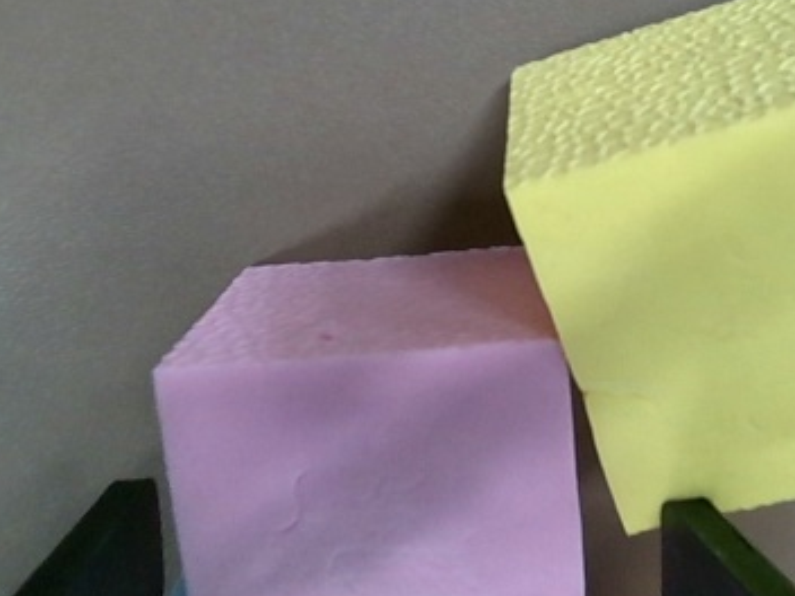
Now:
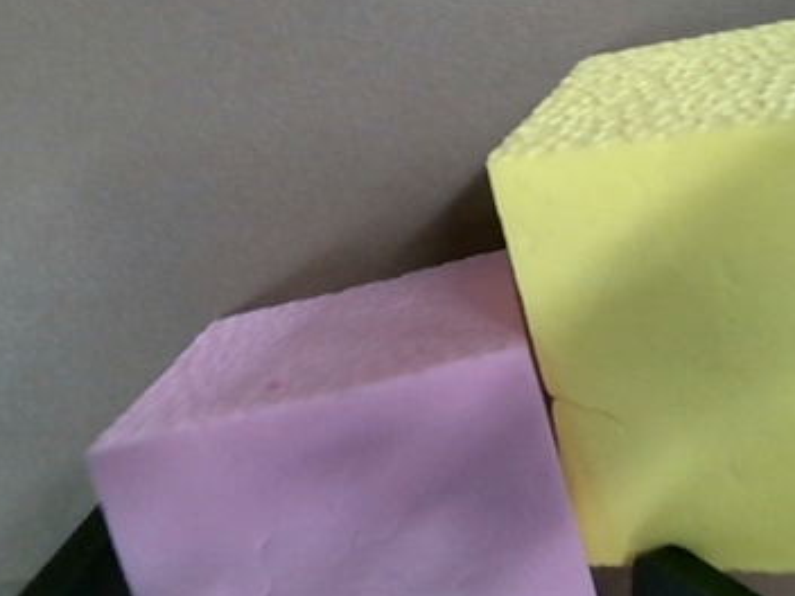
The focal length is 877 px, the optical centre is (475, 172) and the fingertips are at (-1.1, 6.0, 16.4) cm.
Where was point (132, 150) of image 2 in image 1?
[128, 110]
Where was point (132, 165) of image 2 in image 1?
[128, 126]
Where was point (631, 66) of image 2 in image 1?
[570, 72]
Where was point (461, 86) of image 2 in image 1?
[441, 70]
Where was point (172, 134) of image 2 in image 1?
[167, 98]
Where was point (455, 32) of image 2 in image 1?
[437, 19]
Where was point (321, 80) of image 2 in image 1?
[310, 55]
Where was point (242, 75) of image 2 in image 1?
[236, 47]
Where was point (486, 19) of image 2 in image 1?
[467, 8]
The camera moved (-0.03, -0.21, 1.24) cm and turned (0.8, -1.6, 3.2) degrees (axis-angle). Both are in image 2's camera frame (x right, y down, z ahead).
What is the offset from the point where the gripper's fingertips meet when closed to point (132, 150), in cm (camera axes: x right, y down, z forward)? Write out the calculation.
Match in image 1: (128, 110)
Lens distortion: small
Without the rotation = (128, 110) rotated by (-0.8, 1.6, -3.2) degrees = (154, 141)
Shift in x = 154 - 132 = 22 px
Pixels from centre = 154 - 475 = -321 px
Depth = (focal length * move right - pixels from centre * move ahead) / shift = (877 * (-0.03) - (-321) * 1.24) / 22 = (-26.31 - (-398.04)) / 22 = 371.73 / 22 = 16.9 cm
Right of the camera = (x - centre x) * depth / focal length = (132 - 475) * 16.9 / 877 = -6.6 cm
Down from the camera = (y - centre y) * depth / focal length = (150 - 172) * 16.9 / 877 = -0.4 cm
From the fingertips = (right, down, depth) - fingertips = (-6.6, -0.4, 16.9) - (-1.1, 6.0, 16.4) = (-5.5, -6.4, 0.5) cm
Is that point where the fingertips would close? no
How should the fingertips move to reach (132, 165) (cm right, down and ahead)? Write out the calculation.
Match in image 1: (128, 126)
Lens distortion: small
Without the rotation = (128, 126) rotated by (-0.8, 1.6, -3.2) degrees = (155, 157)
Shift in x = 155 - 132 = 23 px
Pixels from centre = 155 - 475 = -320 px
Depth = (focal length * move right - pixels from centre * move ahead) / shift = (877 * (-0.03) - (-320) * 1.24) / 23 = (-26.31 - (-396.8)) / 23 = 370.49 / 23 = 16.1 cm
Right of the camera = (x - centre x) * depth / focal length = (132 - 475) * 16.1 / 877 = -6.3 cm
Down from the camera = (y - centre y) * depth / focal length = (165 - 172) * 16.1 / 877 = -0.1 cm
From the fingertips = (right, down, depth) - fingertips = (-6.3, -0.1, 16.1) - (-1.1, 6.0, 16.4) = (-5.2, -6.1, -0.3) cm
Is that point where the fingertips would close? no
